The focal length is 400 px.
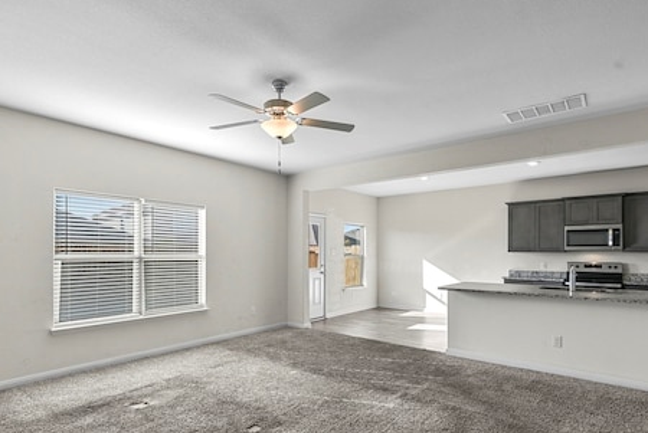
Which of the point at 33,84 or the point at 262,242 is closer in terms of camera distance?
the point at 33,84

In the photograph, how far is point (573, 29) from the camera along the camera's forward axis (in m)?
2.60

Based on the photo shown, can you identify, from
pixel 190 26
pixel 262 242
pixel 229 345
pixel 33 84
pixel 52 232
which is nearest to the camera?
pixel 190 26

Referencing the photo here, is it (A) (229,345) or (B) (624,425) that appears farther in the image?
(A) (229,345)

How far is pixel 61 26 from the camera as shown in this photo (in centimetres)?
254

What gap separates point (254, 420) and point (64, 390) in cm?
201

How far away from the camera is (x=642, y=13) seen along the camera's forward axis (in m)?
2.43

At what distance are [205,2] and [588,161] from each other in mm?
5774

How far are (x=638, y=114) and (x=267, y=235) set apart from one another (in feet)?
16.2

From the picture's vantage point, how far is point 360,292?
8.78 meters

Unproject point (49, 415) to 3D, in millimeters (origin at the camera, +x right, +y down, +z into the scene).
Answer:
(-2186, 1589, 3061)

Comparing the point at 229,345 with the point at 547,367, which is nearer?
the point at 547,367

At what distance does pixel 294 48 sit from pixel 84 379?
3764mm

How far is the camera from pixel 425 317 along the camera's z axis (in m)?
7.87

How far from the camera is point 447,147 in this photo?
5.16 meters

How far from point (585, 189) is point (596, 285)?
160 cm

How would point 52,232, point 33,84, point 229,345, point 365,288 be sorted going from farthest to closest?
point 365,288, point 229,345, point 52,232, point 33,84

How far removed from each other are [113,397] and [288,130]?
2.80m

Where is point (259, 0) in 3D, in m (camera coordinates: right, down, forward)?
(-0.35, -1.17, 2.31)

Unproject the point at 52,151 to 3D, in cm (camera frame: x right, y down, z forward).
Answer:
(-278, -65, 418)

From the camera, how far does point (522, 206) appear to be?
7.20 m

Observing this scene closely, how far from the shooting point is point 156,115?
4082 mm

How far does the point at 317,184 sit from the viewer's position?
6597 millimetres
